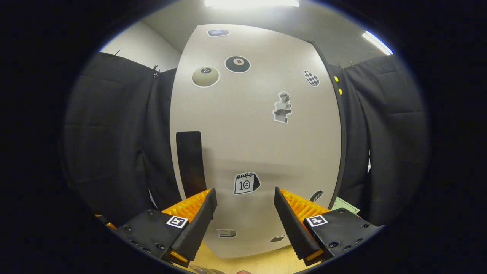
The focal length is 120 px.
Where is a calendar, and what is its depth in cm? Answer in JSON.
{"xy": [246, 183], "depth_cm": 16.9}
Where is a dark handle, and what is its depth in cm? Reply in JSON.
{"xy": [190, 161], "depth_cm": 14.7}
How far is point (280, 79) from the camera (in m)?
0.184
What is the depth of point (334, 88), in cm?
22.1
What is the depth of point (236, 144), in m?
0.165
